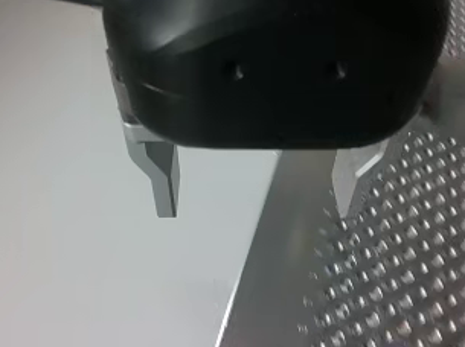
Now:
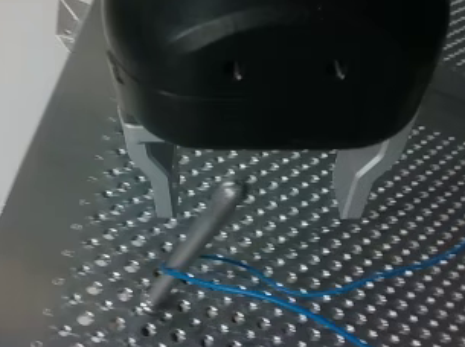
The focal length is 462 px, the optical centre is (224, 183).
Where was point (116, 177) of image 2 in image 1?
[342, 252]
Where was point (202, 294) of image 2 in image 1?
out of view
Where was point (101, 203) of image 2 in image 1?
[330, 278]
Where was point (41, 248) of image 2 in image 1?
[276, 326]
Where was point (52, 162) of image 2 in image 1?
[278, 236]
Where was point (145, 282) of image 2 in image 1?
out of view
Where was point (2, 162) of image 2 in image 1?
[233, 237]
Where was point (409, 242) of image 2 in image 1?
out of view
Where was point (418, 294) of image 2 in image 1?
out of view
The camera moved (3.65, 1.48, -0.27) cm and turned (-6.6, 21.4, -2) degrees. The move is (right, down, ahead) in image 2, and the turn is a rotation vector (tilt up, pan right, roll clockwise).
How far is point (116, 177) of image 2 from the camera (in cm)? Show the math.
Same point in image 1: (342, 252)
Lens distortion: small
Without the rotation = (342, 252) rotated by (6.6, -21.4, 2) degrees = (165, 198)
Disparity in x = 165 - 116 = 49 px
Pixels from centre = 165 - 224 = -59 px
Depth = (focal length · move right - pixels from centre · move ahead) / disparity = (462 · 3.65 - (-59) · (-0.27)) / 49 = (1686.3 - 15.93) / 49 = 1670.37 / 49 = 34.1 cm
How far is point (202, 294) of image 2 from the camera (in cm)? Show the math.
Same point in image 1: out of view, so can't triangulate
Depth ≈ 32.7 cm
